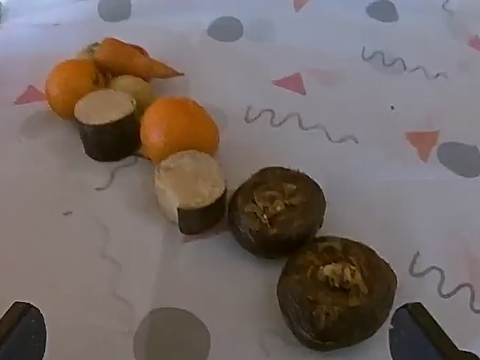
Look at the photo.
i need the depth for the smaller orange near column 174, row 125
Measure in millimetres. 202 millimetres
i need the depth for the carrot
Measure in millimetres. 246 millimetres
Check whether the width of the smaller orange near column 174, row 125 is under 60 millimetres. yes
How far apart, point to point, are the carrot near column 116, row 57 and the smaller orange near column 174, row 125, in millimetres? 77 millimetres
